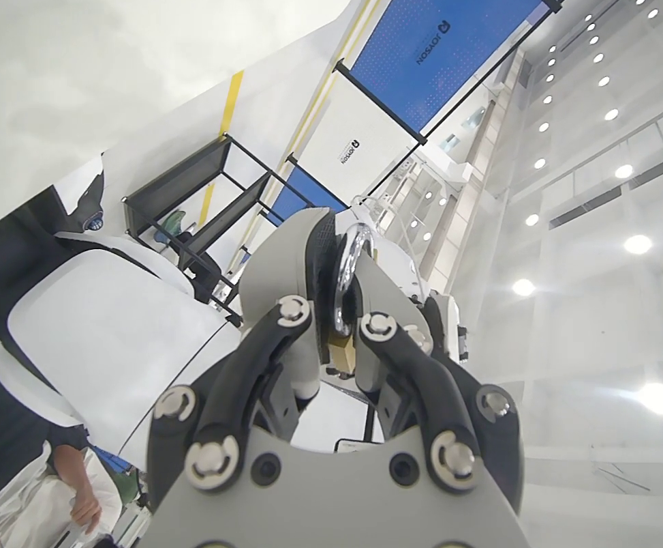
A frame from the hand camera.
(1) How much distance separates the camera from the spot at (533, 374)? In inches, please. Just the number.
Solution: 306.7
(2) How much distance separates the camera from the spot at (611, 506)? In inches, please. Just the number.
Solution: 227.8
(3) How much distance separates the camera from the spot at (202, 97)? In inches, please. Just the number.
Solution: 62.1
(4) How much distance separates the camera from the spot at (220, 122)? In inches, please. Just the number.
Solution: 77.2
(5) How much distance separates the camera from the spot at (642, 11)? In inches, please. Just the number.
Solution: 259.6
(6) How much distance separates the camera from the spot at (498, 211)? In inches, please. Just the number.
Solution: 342.4
